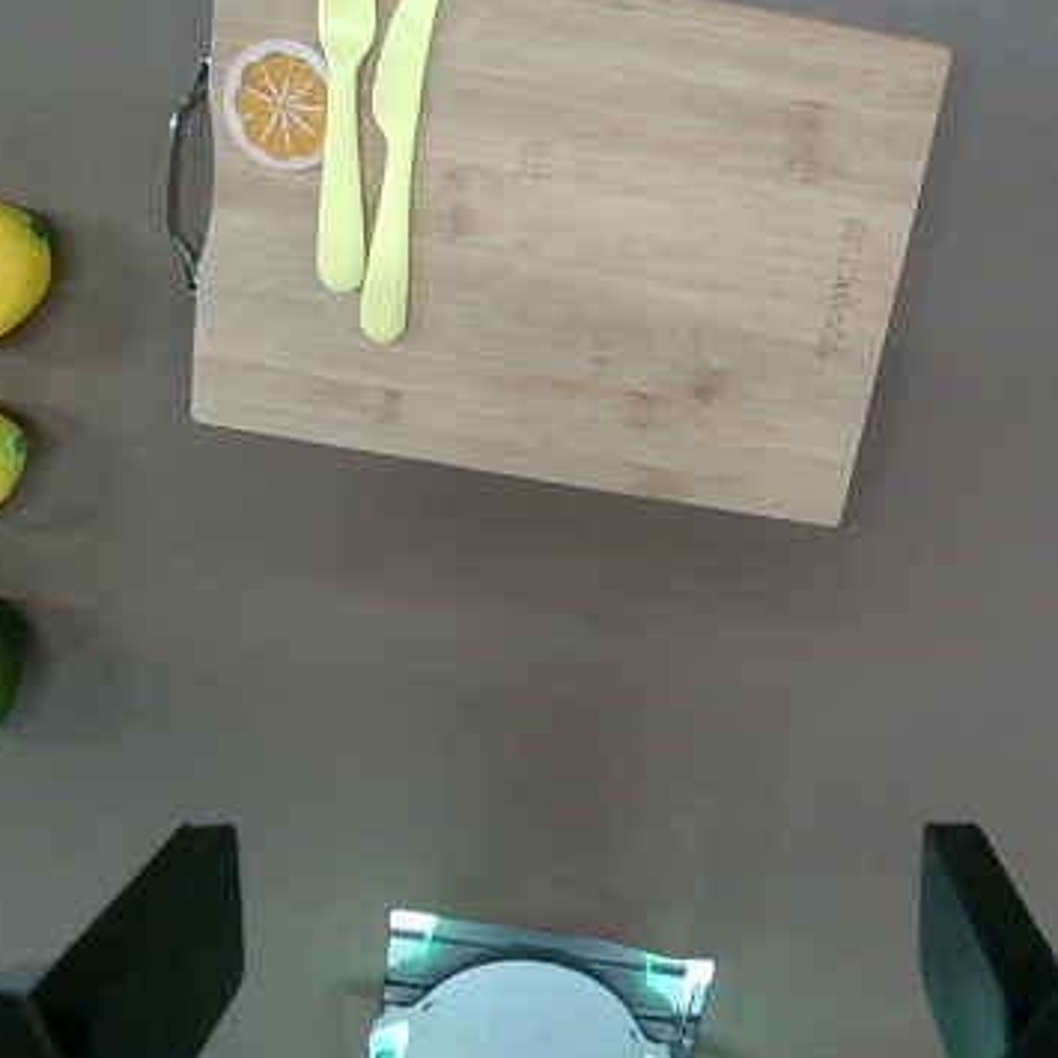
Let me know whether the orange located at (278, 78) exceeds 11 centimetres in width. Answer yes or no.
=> No.
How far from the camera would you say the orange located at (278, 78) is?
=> Approximately 51.0 centimetres.
